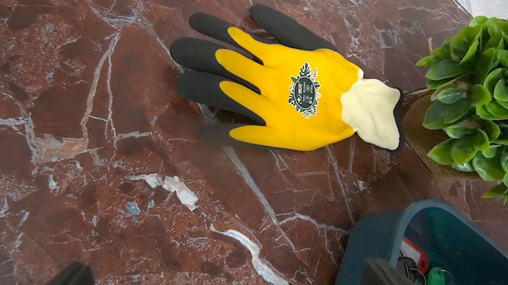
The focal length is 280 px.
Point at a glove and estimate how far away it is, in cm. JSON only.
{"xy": [304, 94], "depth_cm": 26.1}
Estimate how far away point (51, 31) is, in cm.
21.8
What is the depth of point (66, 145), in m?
0.202
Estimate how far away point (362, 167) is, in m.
0.291
